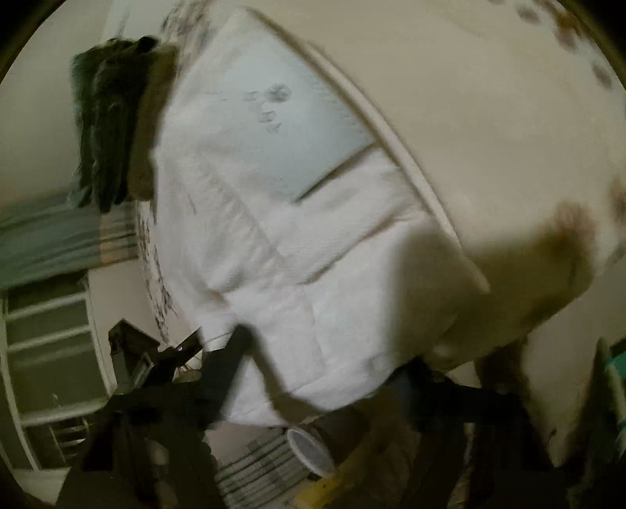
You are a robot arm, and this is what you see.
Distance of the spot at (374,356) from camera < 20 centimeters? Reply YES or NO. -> YES.
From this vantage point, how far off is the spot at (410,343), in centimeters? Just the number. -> 9.2
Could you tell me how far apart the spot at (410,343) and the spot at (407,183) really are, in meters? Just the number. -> 0.065
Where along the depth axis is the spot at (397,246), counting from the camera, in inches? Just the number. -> 3.5
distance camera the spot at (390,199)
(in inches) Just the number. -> 3.4
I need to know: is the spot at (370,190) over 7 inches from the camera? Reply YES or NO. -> NO.
